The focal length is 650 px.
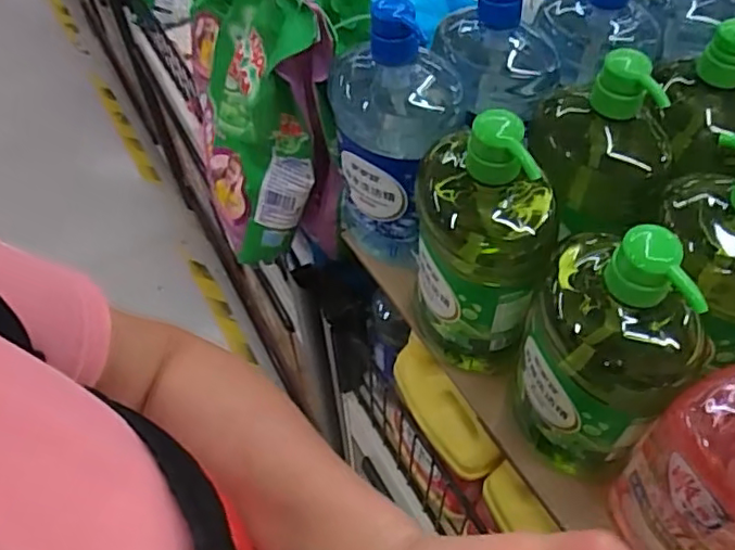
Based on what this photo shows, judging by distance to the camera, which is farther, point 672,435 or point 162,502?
point 672,435

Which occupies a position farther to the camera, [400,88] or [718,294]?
[400,88]

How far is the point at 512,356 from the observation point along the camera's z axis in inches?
20.83

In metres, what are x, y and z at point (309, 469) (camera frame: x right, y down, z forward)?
(-0.026, 0.091, 0.305)

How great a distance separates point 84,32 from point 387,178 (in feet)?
7.039

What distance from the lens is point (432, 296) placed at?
1.672 feet

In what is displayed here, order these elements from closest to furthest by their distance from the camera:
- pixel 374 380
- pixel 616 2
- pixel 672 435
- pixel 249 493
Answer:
pixel 249 493, pixel 672 435, pixel 616 2, pixel 374 380

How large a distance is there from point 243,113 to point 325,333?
0.244 meters

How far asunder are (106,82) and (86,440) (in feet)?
7.298

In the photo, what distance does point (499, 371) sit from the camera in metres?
0.549

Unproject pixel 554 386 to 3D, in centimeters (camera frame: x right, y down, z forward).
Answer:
(12.8, 7.6, 42.9)

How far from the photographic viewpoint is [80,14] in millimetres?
2243

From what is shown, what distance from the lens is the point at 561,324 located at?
434 mm

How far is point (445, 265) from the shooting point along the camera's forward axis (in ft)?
1.499

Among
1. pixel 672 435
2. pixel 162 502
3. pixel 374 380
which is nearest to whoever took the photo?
pixel 162 502

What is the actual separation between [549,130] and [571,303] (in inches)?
6.01

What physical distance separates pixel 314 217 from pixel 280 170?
0.101m

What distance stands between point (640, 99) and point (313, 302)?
0.431 metres

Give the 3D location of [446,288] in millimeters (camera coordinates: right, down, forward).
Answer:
(60, 10, 482)

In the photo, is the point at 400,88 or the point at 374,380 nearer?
the point at 400,88

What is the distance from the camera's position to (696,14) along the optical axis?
0.573 meters

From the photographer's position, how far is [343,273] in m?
0.768

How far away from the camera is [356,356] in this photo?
681mm
